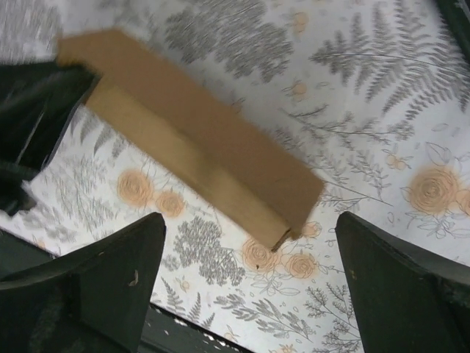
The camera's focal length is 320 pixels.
Left or right: which way does the floral-patterned table cover near <343, 71> travel to reach the cardboard near <236, 168> in this shot?
Answer:
Left.
Suppose the floral-patterned table cover near <343, 71> doesn't move. Would the cardboard near <236, 168> have to travel farther from the camera or closer to the camera to reach it?
Answer:
Farther.
